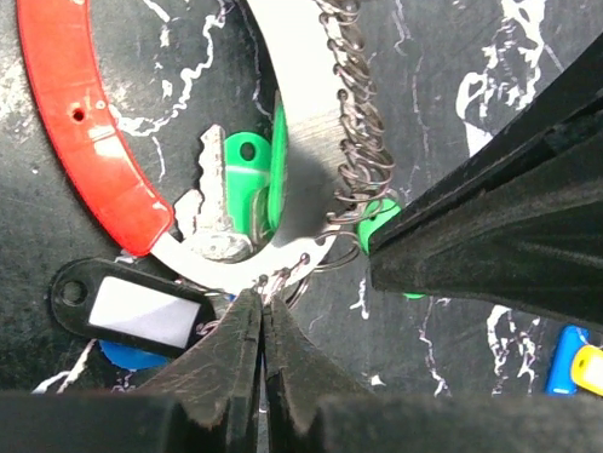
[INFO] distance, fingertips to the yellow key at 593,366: 22.2 cm
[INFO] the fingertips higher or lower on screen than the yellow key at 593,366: higher
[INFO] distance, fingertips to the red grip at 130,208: 4.5 cm
